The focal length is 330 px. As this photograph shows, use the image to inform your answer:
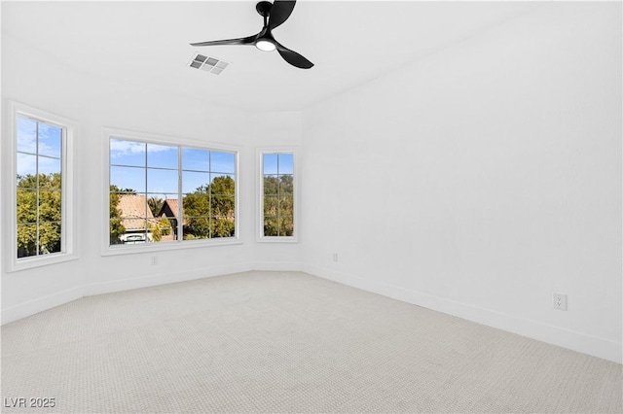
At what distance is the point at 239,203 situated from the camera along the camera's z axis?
5.52 metres

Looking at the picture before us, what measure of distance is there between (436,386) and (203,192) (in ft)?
13.9

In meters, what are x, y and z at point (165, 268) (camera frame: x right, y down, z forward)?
(-2.10, 0.89, 4.75)

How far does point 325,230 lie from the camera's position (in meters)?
5.08

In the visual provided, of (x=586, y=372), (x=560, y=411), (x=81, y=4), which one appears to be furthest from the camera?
(x=81, y=4)

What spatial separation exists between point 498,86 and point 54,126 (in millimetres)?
4749

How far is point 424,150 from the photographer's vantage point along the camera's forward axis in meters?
3.67

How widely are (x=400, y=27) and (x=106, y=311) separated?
4.10 m

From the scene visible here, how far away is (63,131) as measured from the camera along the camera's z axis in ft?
12.8

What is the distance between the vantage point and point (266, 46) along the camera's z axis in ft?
9.12

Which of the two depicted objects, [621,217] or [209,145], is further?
[209,145]

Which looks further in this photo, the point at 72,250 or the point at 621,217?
the point at 72,250

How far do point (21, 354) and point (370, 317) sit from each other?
9.53 feet

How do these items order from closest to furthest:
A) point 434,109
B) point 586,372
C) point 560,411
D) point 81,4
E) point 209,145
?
point 560,411 → point 586,372 → point 81,4 → point 434,109 → point 209,145

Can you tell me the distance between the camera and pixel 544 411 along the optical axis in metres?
1.81

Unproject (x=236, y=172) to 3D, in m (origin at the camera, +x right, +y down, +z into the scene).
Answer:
(-1.27, -0.58, 5.53)

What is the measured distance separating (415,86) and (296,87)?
1606 mm

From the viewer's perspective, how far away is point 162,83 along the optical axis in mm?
4312

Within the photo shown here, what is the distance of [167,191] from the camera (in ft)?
15.9

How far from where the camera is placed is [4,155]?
314cm

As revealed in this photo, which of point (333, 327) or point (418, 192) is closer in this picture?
point (333, 327)

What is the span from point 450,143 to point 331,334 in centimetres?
226

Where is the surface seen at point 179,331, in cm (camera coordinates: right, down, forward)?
(-118, 112, 294)
